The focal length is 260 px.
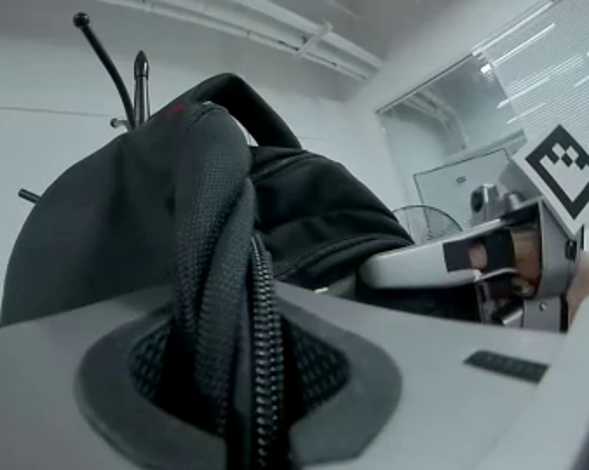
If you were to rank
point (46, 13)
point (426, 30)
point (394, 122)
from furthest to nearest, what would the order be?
point (394, 122) > point (426, 30) > point (46, 13)

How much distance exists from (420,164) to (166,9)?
247.6cm

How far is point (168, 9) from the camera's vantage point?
94.5 cm

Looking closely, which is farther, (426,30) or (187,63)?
(426,30)

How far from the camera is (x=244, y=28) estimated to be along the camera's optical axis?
1.268m

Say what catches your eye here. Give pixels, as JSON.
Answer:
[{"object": "backpack", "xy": [222, 230]}]

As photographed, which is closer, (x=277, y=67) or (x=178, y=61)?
(x=178, y=61)

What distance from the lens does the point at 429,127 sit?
90.61 inches

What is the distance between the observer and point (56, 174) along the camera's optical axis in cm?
85.4

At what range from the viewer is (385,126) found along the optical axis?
7.975ft

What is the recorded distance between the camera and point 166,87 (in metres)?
1.268

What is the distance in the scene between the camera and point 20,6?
0.582 metres

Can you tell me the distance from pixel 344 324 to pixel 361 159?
252.9 centimetres

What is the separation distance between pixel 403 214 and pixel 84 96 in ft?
7.343

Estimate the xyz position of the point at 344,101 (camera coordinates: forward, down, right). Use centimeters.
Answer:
(250.3, -131.8, 56.5)

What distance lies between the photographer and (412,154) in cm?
245.9

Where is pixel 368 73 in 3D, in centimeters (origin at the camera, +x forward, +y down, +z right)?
(219.0, -143.9, 77.1)

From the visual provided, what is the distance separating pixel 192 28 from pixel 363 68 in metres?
1.569
